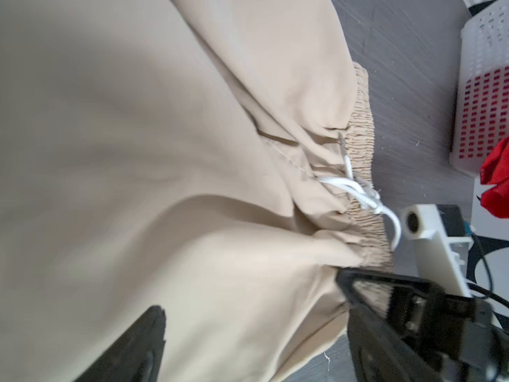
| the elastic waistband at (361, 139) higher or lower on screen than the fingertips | higher |
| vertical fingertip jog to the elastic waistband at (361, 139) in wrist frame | up by 0.7 in |
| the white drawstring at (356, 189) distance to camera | 8.5 in |
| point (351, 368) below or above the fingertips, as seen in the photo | below |
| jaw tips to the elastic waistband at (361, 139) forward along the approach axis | 7.3 in |
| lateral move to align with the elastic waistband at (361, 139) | right by 4.8 in |
